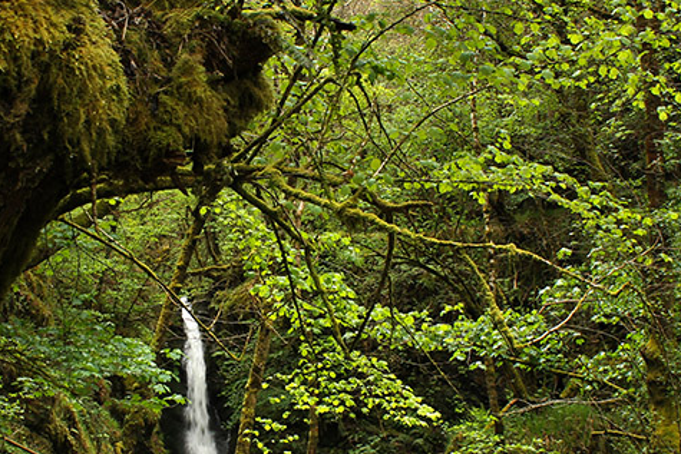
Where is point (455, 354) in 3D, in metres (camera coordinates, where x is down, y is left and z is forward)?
(1.40, -1.23, 7.33)

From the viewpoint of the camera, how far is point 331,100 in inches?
146

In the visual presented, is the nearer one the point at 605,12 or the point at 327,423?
the point at 605,12

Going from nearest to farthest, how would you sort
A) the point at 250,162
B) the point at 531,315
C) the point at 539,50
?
the point at 250,162 → the point at 539,50 → the point at 531,315

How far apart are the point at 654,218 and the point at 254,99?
5738 millimetres

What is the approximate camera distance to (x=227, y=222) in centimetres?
808

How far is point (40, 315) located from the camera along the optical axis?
32.3 ft

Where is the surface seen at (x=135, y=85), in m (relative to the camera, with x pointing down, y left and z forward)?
(-0.53, 0.77, 2.53)

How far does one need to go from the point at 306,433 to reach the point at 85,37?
20.3m

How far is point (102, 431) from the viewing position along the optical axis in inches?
508

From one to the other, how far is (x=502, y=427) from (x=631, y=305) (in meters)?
7.05

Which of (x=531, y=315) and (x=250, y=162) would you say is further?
(x=531, y=315)

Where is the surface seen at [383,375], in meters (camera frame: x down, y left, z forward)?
(1.61, -0.45, 7.16)

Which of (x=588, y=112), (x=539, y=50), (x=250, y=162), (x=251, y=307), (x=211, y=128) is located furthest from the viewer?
(x=588, y=112)

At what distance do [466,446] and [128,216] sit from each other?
24.3ft

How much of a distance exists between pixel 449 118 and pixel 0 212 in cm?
1216

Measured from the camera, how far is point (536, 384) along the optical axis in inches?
704

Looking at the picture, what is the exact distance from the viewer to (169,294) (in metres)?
4.68

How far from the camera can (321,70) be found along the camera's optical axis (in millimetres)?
4687

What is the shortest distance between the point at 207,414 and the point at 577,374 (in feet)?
50.6

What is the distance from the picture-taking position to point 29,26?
1.96 metres

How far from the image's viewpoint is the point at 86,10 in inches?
87.6

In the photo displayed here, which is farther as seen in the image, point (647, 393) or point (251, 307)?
point (251, 307)
